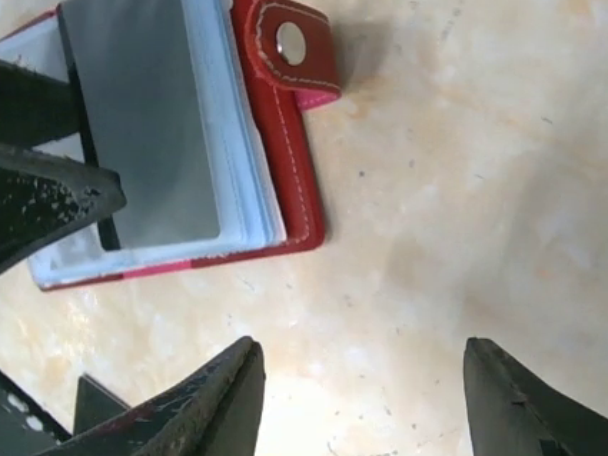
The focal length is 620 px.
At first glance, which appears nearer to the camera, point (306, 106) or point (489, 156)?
point (489, 156)

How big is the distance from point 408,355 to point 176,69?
0.114 meters

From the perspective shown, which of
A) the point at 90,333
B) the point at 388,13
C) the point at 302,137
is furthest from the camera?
the point at 90,333

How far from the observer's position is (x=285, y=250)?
200mm

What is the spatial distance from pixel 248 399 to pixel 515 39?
0.105 meters

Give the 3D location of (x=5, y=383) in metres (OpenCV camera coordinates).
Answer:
(-0.155, 0.082, 0.339)

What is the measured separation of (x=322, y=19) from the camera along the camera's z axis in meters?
0.171

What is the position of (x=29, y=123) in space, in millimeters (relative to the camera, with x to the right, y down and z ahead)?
(-93, -35, 227)

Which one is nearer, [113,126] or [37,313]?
[113,126]

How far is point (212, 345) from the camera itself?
0.769 ft

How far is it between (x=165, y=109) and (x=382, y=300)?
93 millimetres

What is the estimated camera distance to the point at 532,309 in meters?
0.157

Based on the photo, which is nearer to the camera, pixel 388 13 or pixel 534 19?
pixel 534 19

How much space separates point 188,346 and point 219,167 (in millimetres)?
80

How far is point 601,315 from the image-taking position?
5.74 inches

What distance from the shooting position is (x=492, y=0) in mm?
149

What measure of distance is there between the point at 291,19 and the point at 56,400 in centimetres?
23.3

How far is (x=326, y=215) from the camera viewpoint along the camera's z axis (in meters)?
0.191

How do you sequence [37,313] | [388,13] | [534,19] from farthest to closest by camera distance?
[37,313] > [388,13] > [534,19]

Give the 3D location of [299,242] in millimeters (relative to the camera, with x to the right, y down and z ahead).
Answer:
(-1, 5, 193)

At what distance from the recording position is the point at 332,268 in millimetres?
194

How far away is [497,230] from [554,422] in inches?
3.13

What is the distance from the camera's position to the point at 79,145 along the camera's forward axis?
23.5cm
